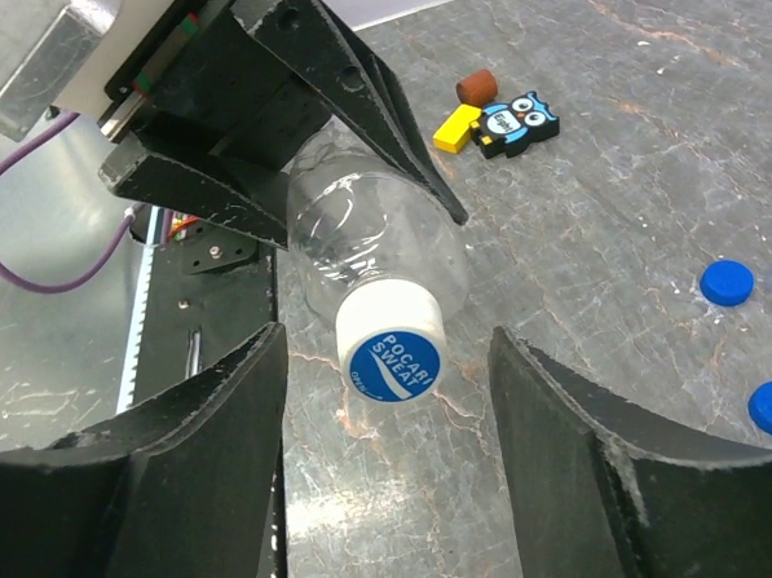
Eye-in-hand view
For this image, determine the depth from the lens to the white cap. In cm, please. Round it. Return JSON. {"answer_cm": 14}
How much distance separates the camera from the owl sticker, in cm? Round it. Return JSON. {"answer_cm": 49}
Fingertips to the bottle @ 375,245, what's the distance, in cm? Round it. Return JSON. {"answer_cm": 3}
